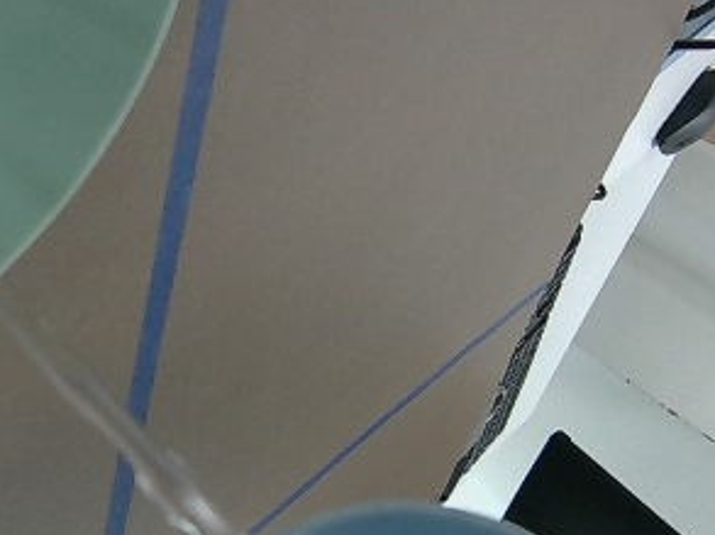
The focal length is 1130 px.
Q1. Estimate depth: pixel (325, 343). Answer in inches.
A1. Maybe 18.3 inches.

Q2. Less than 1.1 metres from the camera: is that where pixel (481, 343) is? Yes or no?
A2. yes

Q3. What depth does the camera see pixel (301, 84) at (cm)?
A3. Depth: 31.5 centimetres.

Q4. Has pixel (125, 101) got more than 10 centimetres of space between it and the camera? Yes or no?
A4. yes

